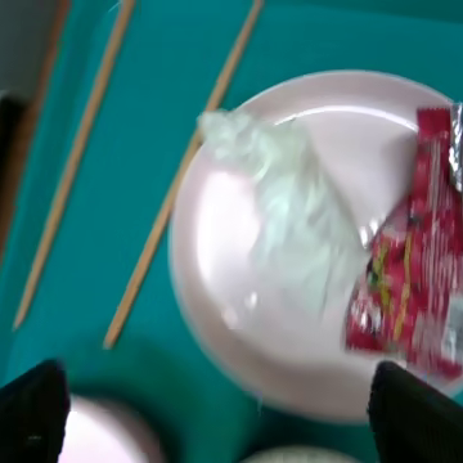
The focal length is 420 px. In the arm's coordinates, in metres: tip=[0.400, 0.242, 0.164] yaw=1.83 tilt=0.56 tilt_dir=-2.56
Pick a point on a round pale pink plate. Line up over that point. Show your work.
Round pale pink plate: pixel (274, 347)
Where the gripper would land: (268, 314)
Offset right in the picture ~ 0.004 m
Offset up in the picture ~ -0.019 m
Picture right, in the arm's axes = (cos(yaw), sin(yaw)) = (cos(1.83), sin(1.83)) = (-0.256, 0.967)
Picture up, in the arm's axes = (-sin(yaw), cos(yaw)) = (-0.967, -0.256)
Move = offset right * picture right + offset up * picture up = 0.004 * (-0.256, 0.967) + (-0.019) * (-0.967, -0.256) = (0.017, 0.009) m
New position = tip + move = (0.400, 0.242) + (0.017, 0.009) = (0.417, 0.251) m
Length of the move = sqrt(0.017**2 + 0.009**2) = 0.019 m
Lined up already (within 0.02 m)? 0.019 < 0.02, so yes
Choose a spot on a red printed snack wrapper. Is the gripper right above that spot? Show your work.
Red printed snack wrapper: pixel (417, 309)
Where the gripper would land: (268, 314)
Offset right in the picture ~ 0.079 m
Offset up in the picture ~ 0.006 m
Picture right, in the arm's axes = (cos(yaw), sin(yaw)) = (cos(1.83), sin(1.83)) = (-0.256, 0.967)
Picture up, in the arm's axes = (-sin(yaw), cos(yaw)) = (-0.967, -0.256)
Move = offset right * picture right + offset up * picture up = 0.079 * (-0.256, 0.967) + 0.006 * (-0.967, -0.256) = (-0.026, 0.075) m
New position = tip + move = (0.400, 0.242) + (-0.026, 0.075) = (0.374, 0.317) m
Length of the move = sqrt((-0.026)**2 + 0.075**2) = 0.079 m
Lined up (within 0.02 m)? 0.079 >= 0.02, so no
